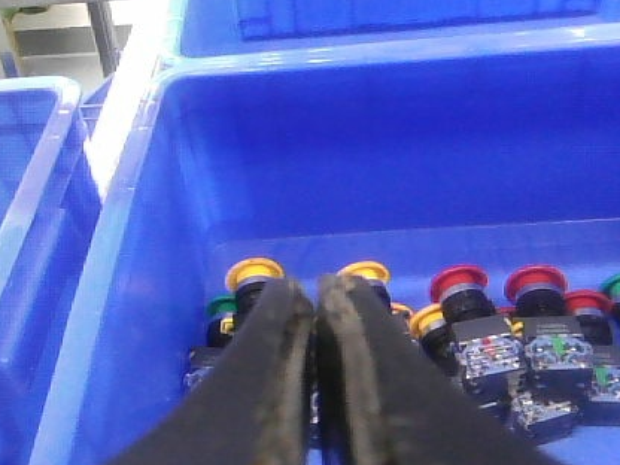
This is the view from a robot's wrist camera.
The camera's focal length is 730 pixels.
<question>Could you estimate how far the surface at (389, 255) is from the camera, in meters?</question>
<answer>The estimated depth of the surface at (389, 255) from the camera is 0.557 m.</answer>
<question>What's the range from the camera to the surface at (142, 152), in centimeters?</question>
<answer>The z-distance from the camera to the surface at (142, 152) is 41.7 cm.</answer>
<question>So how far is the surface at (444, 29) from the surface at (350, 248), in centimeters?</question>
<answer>Measured point to point, the surface at (444, 29) and the surface at (350, 248) are 33.9 cm apart.</answer>
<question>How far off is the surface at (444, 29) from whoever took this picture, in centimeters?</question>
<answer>The surface at (444, 29) has a depth from the camera of 78.2 cm.</answer>
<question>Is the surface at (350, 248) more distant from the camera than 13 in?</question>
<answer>yes</answer>
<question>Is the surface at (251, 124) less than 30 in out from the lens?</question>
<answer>yes</answer>
